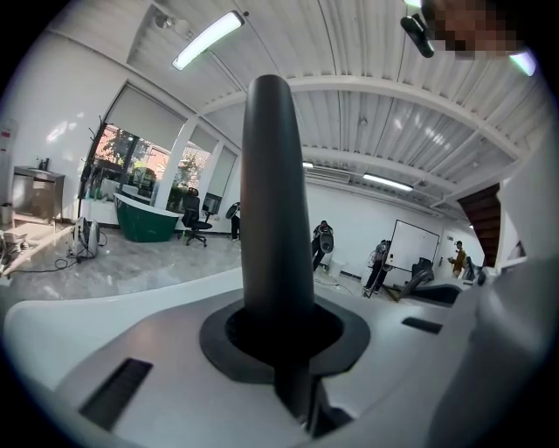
Between point (349, 189) and point (300, 107), which is at greater depth? Answer: Farther: point (349, 189)
What's the z-distance of point (195, 275) from the camera? Answer: Estimated at 1.53 m.
Now determine: point (191, 270) or point (170, 185), which is farther from the camera? Answer: I think point (170, 185).
the depth at point (338, 234)? Answer: 3.77 m.
